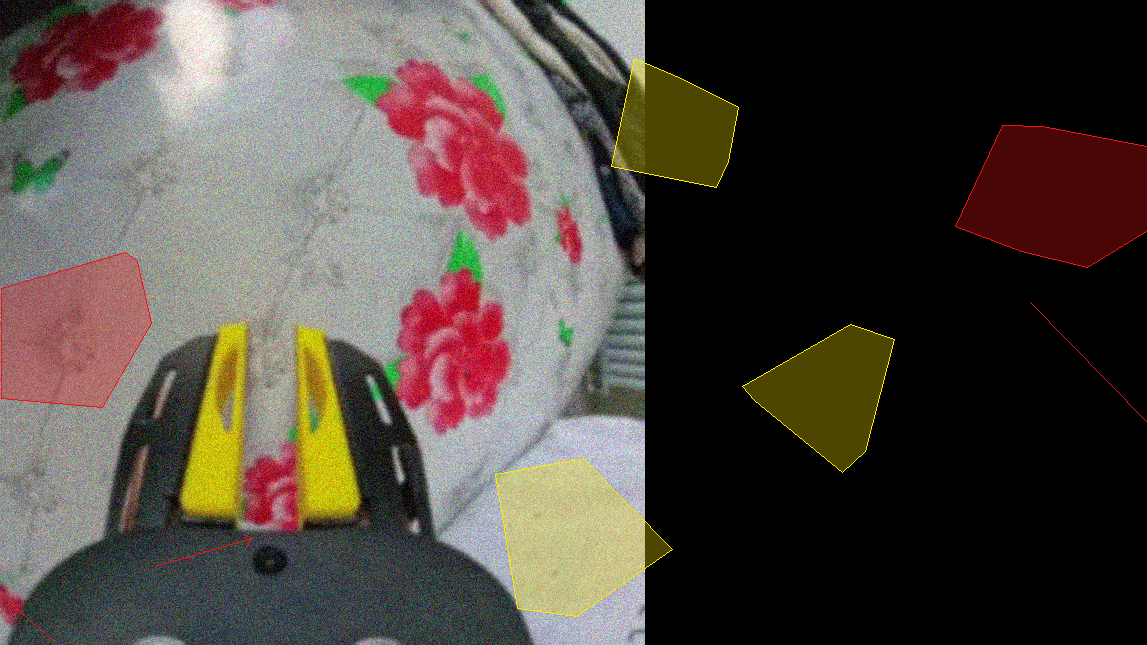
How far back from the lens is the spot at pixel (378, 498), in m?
0.064
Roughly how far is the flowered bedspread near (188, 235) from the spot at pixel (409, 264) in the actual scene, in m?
0.165
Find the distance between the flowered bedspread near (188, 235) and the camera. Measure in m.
0.176
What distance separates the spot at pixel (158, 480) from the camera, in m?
0.058
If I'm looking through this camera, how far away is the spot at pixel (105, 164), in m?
0.155
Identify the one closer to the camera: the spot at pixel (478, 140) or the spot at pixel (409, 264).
spot at pixel (409, 264)
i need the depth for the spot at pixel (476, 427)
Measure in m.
0.255
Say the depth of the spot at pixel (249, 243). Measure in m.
0.190
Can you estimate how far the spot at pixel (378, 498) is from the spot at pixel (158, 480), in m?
0.053
